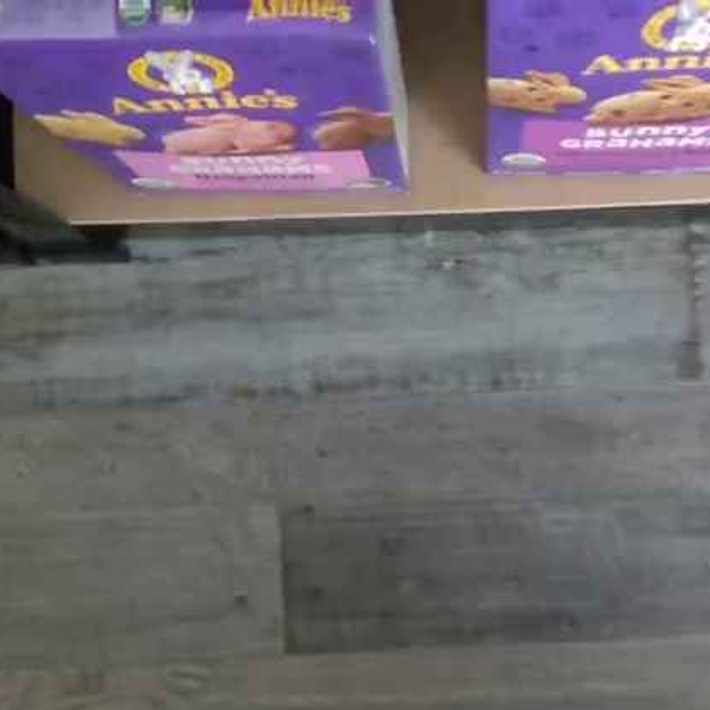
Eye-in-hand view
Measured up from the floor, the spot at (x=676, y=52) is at 22.0 cm.
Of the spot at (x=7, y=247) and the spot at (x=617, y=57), the spot at (x=617, y=57) is higher.
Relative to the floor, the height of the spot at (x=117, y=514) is 0.0 cm.
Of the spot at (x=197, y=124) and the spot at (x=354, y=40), the spot at (x=354, y=40) is higher.
